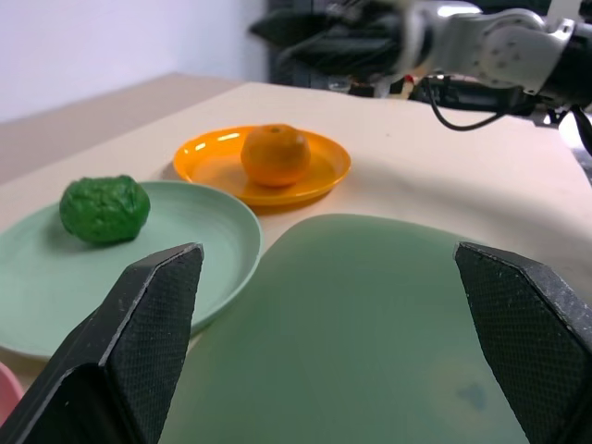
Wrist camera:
With pixel (499, 277) set to zero depth, the round orange located at (275, 154) sits at 10.9 in.
A string stretched from the round orange located at (275, 154) to pixel (554, 375) would measure 12.4 in.
The range from the camera to pixel (554, 375) is 2.5 in.
The camera is separated from pixel (469, 52) by 11.7 in.
Pixel (471, 78) is at a depth of 12.4 in.
The camera depth at pixel (468, 210) is 14.0 in.
Looking through the camera, pixel (249, 316) is about 9.2 in away.
As the crow flies, pixel (249, 316) to pixel (471, 78) is 10.8 in.
